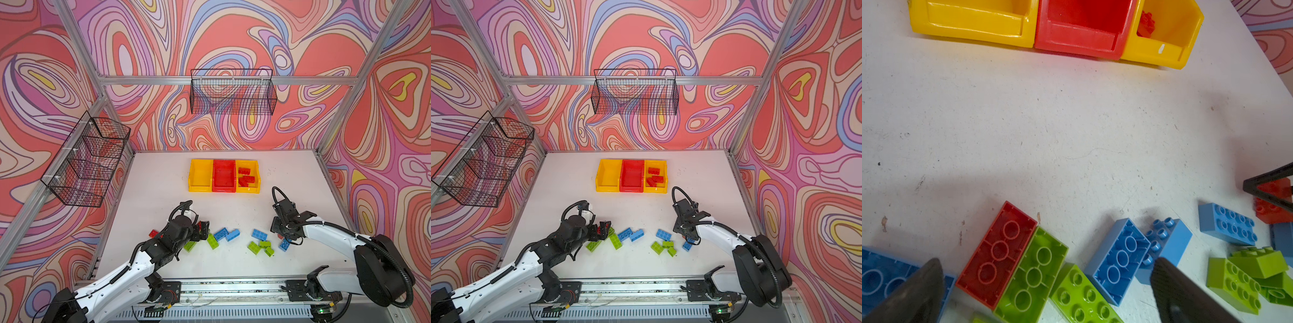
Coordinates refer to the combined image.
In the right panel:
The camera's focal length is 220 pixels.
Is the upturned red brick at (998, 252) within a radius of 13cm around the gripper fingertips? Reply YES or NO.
YES
